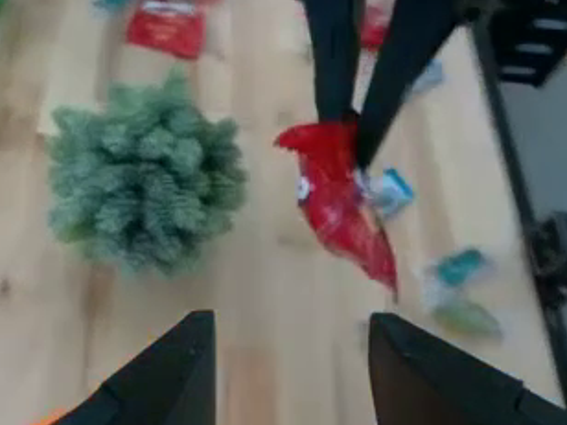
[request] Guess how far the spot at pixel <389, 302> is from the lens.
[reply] Depth: 50.2 cm.
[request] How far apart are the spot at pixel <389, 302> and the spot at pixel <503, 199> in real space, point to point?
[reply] Looks like 16.9 cm.
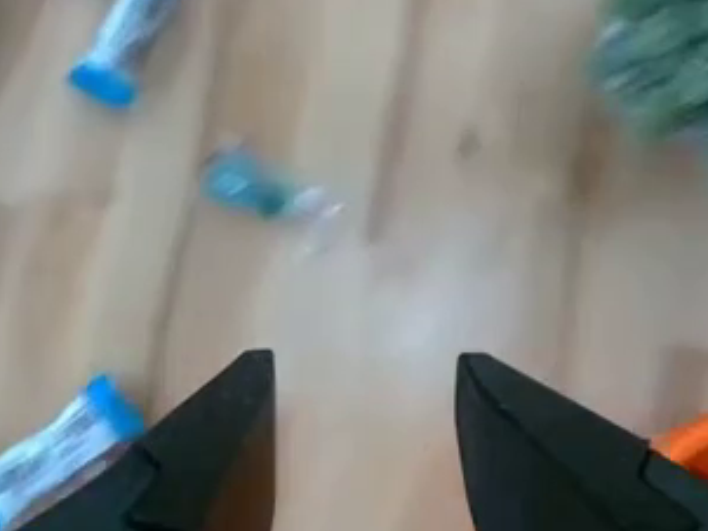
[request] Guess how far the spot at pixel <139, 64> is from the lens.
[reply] Depth: 39.7 cm.
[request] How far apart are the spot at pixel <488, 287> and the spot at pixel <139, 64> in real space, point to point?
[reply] Looks like 22.2 cm.
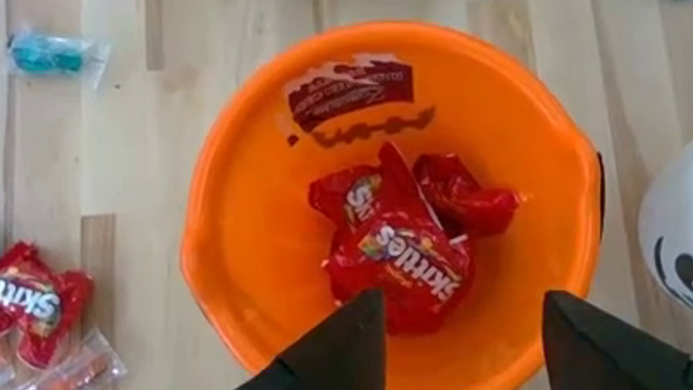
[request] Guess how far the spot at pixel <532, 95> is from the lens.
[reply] Depth: 22.6 cm.
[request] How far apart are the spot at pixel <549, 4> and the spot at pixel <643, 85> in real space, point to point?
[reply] Looks like 8.5 cm.
